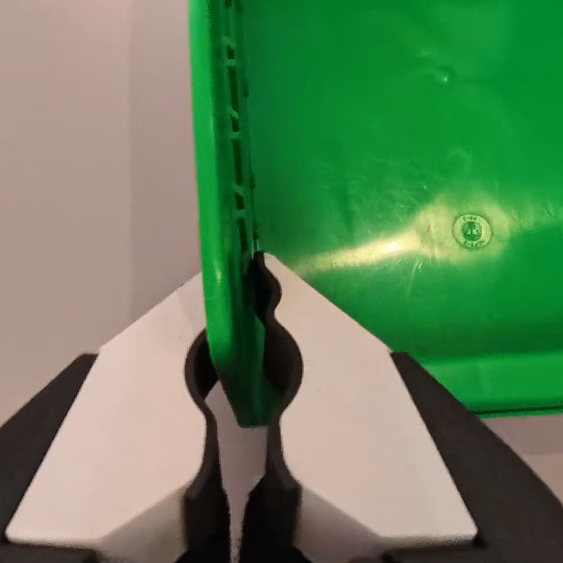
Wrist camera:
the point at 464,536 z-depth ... 2.5 inches
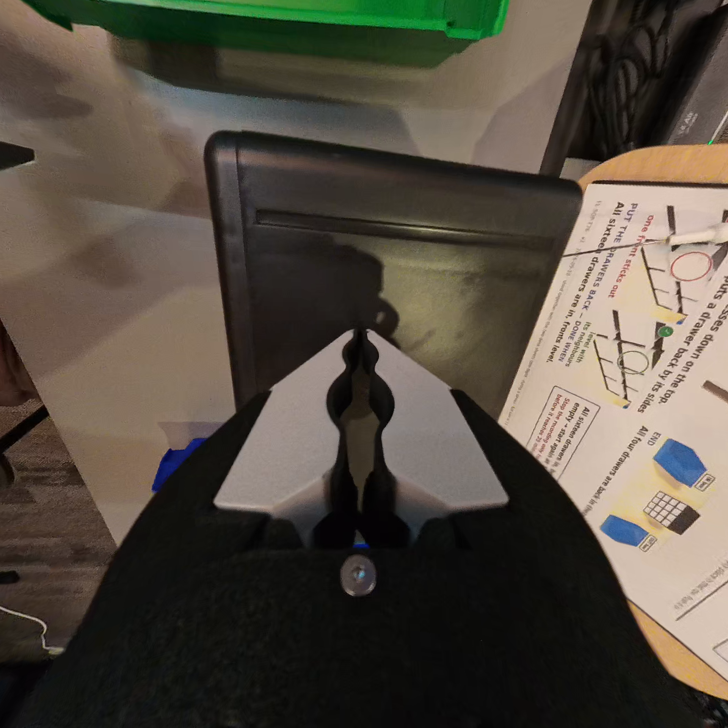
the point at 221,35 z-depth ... 8.6 inches
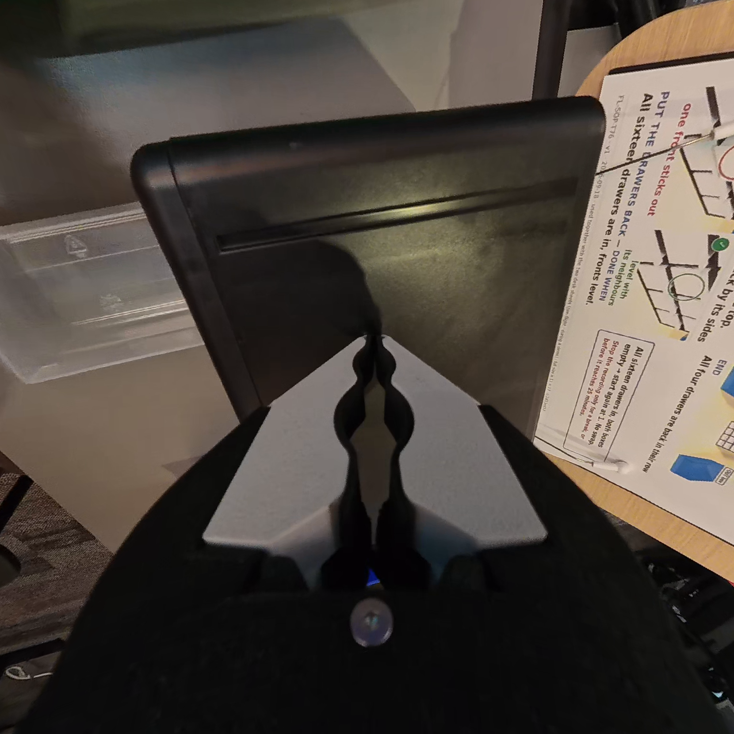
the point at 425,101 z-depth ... 11.5 inches
